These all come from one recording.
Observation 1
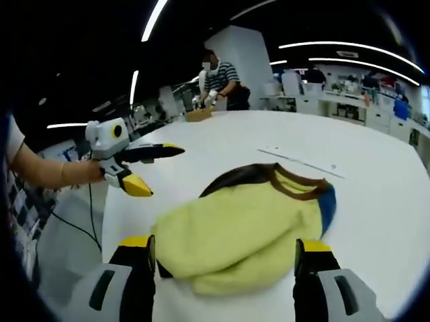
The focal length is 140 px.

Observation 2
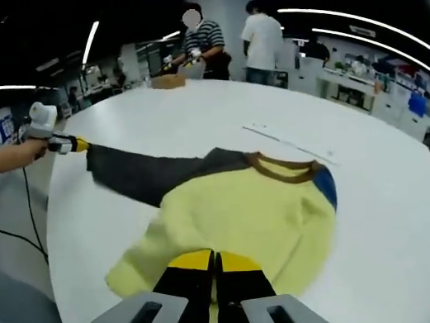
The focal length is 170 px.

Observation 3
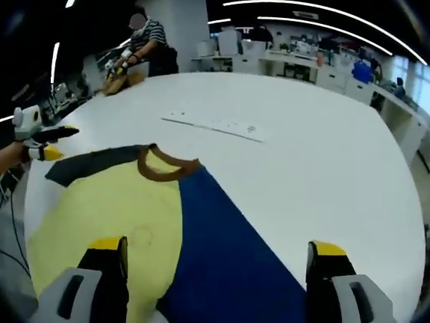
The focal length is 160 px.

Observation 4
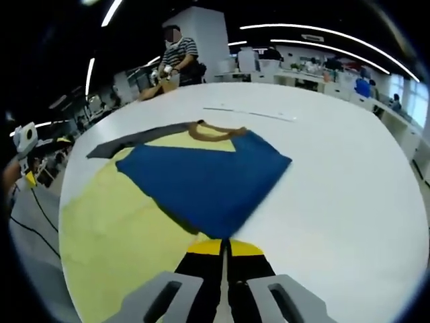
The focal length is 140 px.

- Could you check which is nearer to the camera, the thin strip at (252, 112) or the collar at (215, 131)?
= collar
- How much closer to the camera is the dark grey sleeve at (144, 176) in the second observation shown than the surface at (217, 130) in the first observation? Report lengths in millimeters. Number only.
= 444
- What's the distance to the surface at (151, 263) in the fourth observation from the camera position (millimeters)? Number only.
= 110
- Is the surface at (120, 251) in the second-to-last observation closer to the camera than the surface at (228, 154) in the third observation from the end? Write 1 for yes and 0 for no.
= 1
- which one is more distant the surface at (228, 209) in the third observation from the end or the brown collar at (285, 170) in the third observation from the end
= brown collar at (285, 170) in the third observation from the end
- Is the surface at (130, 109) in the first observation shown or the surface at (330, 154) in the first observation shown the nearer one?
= surface at (330, 154) in the first observation shown
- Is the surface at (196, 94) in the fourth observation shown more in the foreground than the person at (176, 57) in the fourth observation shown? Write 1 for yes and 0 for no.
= 1
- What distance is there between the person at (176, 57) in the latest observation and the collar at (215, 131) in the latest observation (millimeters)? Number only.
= 1462
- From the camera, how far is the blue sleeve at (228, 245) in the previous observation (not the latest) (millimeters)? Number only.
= 158
